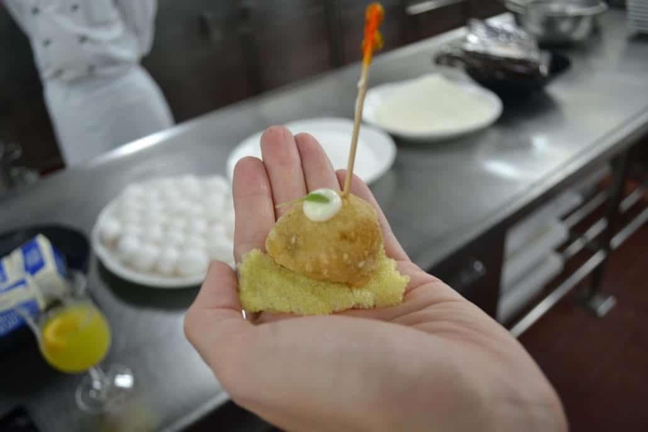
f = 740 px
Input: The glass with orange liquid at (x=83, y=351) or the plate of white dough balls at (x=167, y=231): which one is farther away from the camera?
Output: plate of white dough balls
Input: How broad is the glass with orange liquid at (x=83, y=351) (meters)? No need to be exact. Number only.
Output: 0.08
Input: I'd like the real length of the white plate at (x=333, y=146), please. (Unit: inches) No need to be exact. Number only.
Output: 10
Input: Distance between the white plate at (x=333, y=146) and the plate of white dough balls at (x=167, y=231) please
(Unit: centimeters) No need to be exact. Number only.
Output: 33
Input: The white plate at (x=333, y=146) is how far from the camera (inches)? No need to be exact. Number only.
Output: 50
